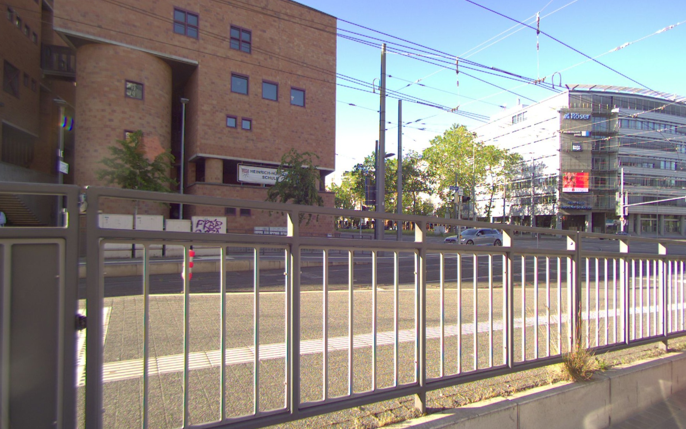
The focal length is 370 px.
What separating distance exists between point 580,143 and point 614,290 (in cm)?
6882

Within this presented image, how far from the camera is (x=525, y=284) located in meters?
7.60

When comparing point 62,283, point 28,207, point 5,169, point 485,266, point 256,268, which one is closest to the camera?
point 62,283

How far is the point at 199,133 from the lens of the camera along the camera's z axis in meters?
28.3

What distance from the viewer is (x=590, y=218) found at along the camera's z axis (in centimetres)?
6938

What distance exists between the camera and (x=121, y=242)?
12.1 meters

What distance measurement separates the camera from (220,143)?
29168 millimetres

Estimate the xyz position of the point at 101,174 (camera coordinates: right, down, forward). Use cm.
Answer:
(-1358, -214, 2124)

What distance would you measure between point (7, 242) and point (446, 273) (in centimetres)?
1255

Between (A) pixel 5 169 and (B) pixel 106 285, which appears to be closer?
(B) pixel 106 285

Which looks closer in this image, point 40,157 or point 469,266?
point 469,266

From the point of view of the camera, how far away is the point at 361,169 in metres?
69.5

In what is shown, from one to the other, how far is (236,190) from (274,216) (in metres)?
3.79

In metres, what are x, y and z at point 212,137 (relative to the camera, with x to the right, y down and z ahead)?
(-9.96, -5.62, 28.80)

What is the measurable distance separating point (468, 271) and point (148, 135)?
2457cm

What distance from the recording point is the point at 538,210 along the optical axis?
228ft

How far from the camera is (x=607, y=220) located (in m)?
67.4

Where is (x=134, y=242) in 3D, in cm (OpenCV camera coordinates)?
(-680, 89, 1226)

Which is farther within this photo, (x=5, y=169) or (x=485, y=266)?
(x=5, y=169)

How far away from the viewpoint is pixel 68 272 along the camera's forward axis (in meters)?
9.18

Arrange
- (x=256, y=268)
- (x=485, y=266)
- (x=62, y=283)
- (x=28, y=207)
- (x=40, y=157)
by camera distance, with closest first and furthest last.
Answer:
(x=62, y=283) < (x=256, y=268) < (x=485, y=266) < (x=28, y=207) < (x=40, y=157)

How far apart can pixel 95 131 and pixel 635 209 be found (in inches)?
3160

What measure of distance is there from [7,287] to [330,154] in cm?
2824
